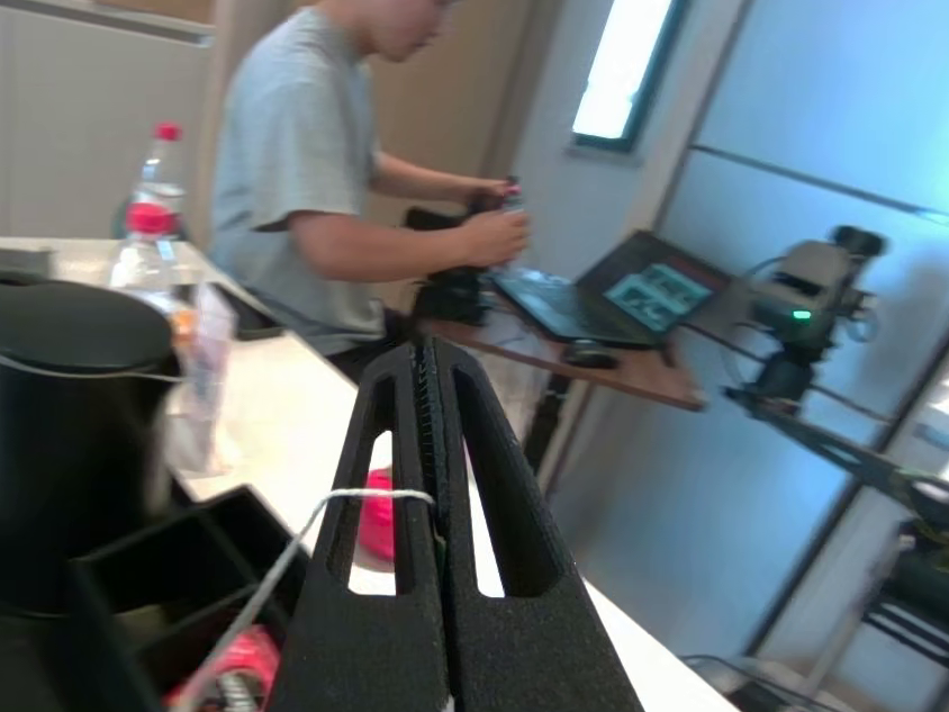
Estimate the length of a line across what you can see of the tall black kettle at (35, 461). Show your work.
True size ~ 21.6 cm
Edge pixels: (22, 610), (51, 281)
Size in pixels = sqrt((51 - 22)**2 + (610 - 281)**2) = 330 px
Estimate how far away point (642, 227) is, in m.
1.666
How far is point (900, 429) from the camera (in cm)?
130.7
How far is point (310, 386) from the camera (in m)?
0.851
